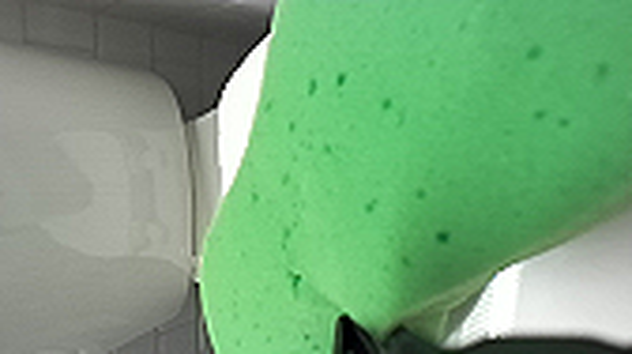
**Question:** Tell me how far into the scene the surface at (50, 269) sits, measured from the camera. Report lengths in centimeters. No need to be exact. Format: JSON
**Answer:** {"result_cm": 32}

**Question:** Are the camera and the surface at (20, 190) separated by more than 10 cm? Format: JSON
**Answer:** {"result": true}

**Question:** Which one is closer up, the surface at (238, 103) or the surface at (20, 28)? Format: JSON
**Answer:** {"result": "surface at (238, 103)"}

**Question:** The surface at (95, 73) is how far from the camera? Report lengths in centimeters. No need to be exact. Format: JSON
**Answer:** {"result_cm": 36}

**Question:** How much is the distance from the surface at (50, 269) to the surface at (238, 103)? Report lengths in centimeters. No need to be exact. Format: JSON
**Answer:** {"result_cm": 25}

